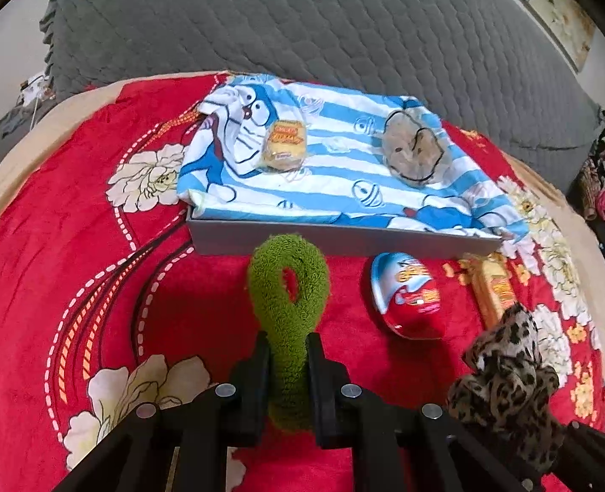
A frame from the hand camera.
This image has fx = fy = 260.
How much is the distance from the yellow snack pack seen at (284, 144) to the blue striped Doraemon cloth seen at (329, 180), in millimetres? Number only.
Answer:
57
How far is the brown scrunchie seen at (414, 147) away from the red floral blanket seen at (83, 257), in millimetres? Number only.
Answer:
350
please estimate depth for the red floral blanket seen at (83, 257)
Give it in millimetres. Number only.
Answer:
142
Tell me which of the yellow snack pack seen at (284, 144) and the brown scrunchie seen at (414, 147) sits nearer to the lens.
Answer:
yellow snack pack
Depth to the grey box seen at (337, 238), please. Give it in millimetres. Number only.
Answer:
190
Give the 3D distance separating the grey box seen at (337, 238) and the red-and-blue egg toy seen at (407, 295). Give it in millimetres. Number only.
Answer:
65
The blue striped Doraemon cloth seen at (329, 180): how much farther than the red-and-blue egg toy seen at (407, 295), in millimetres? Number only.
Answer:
97
